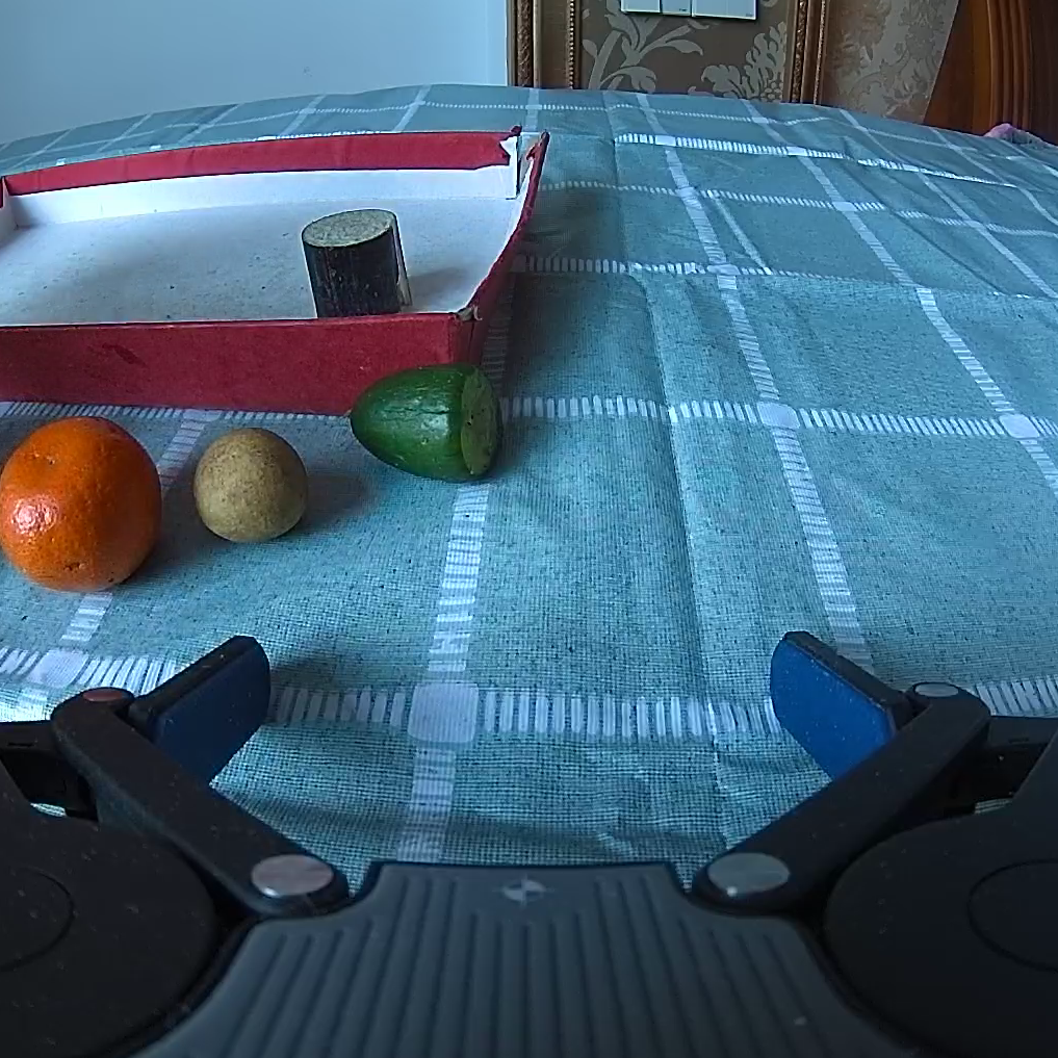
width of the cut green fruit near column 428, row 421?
2.8 cm.

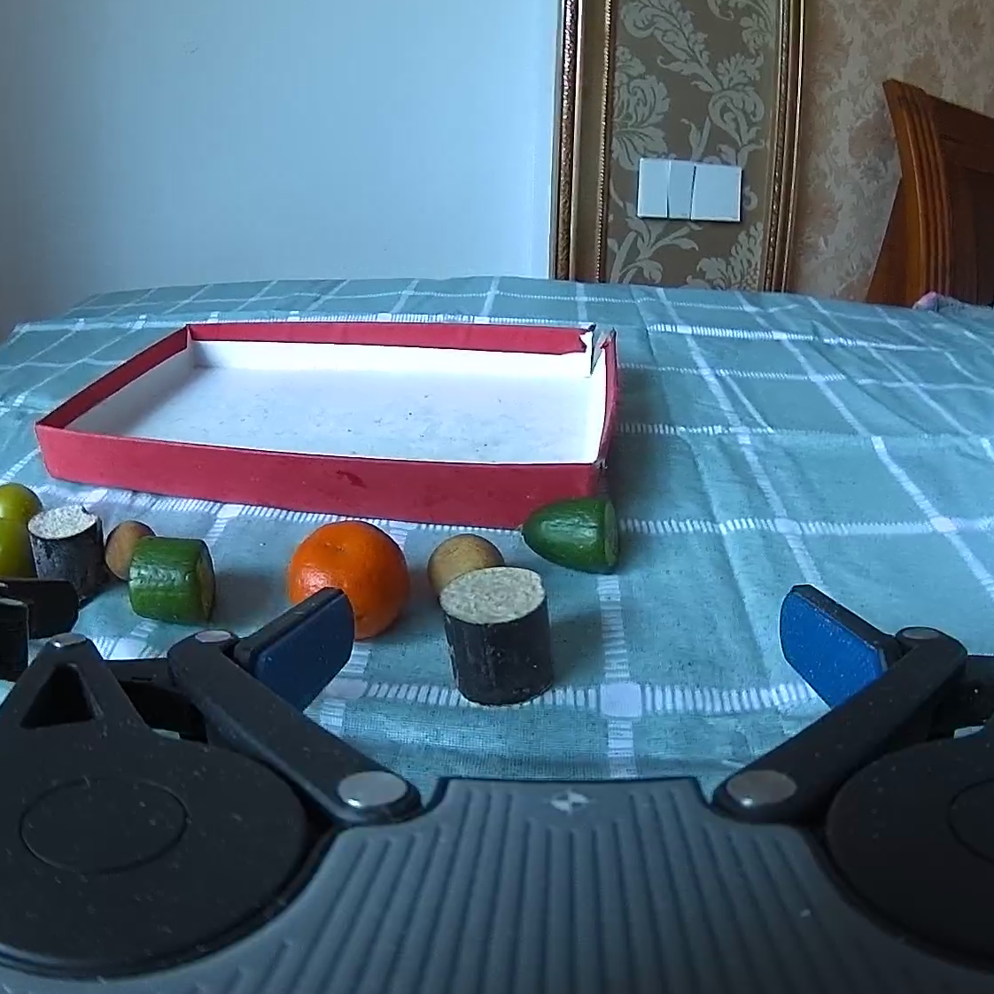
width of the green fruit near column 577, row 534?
2.7 cm.

